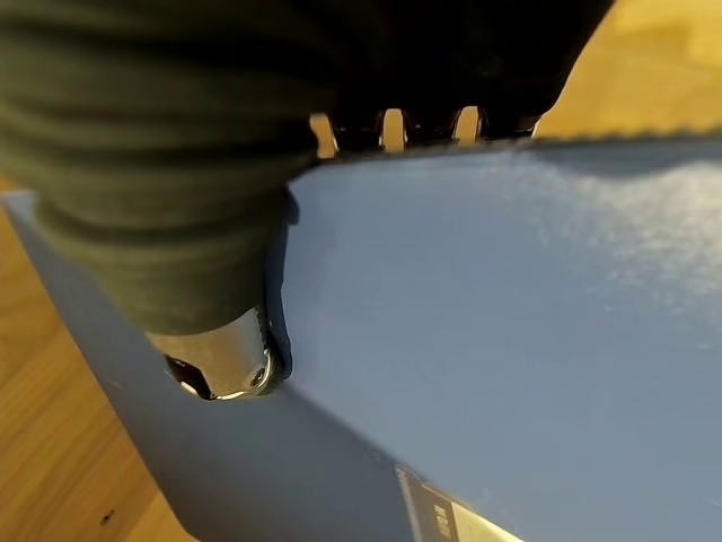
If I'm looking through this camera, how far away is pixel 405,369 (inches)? 4 in
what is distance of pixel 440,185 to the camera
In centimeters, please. 6 cm
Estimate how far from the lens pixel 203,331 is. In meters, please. 0.08 m
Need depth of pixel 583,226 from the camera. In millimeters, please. 61 mm
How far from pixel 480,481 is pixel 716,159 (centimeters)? 9 cm
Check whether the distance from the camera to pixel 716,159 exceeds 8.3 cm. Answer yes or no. No
